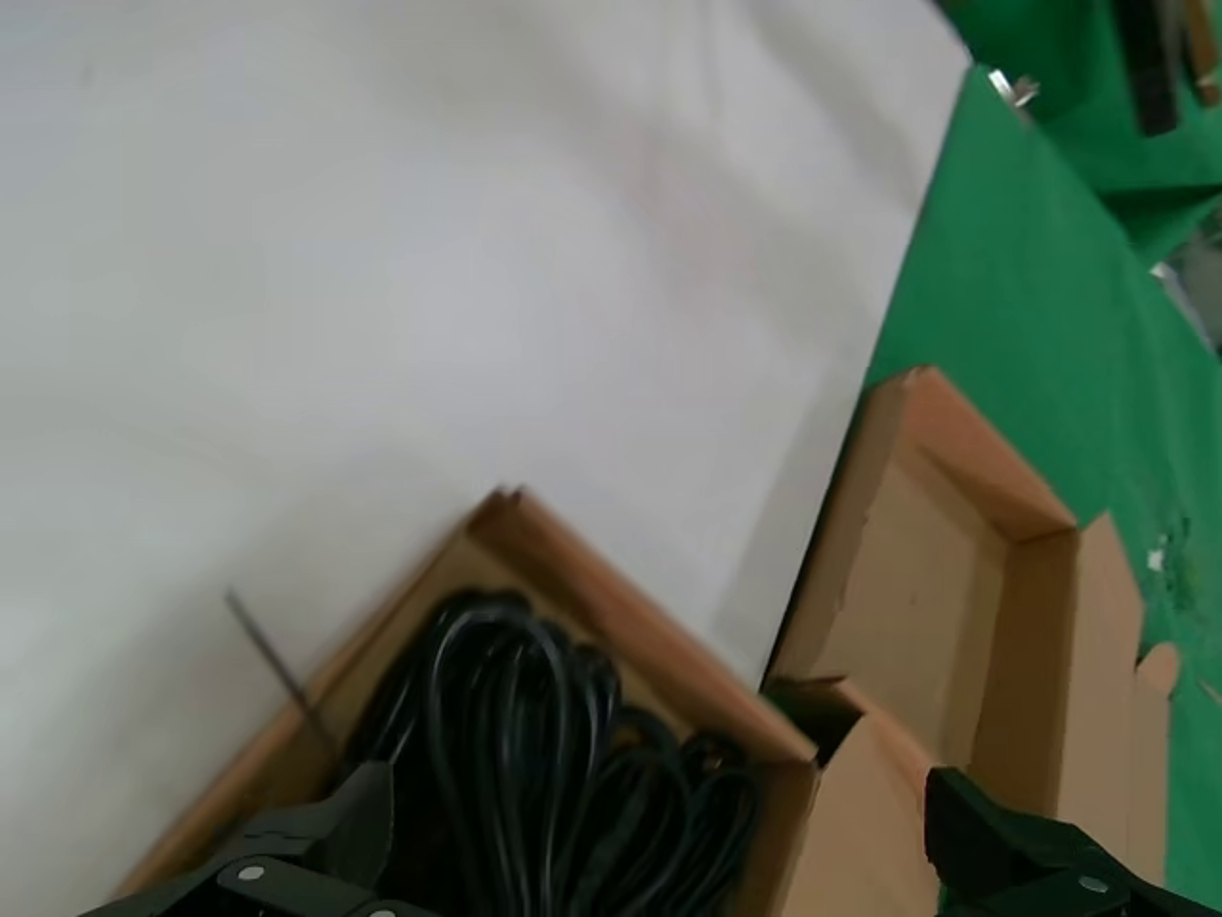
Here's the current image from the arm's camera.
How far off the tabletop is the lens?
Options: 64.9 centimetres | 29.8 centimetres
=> 29.8 centimetres
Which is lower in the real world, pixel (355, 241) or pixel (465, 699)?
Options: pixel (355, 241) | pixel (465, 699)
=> pixel (355, 241)
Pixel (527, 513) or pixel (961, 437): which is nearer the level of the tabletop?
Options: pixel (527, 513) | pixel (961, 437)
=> pixel (961, 437)
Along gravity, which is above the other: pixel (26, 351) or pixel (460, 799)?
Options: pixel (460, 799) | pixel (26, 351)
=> pixel (460, 799)
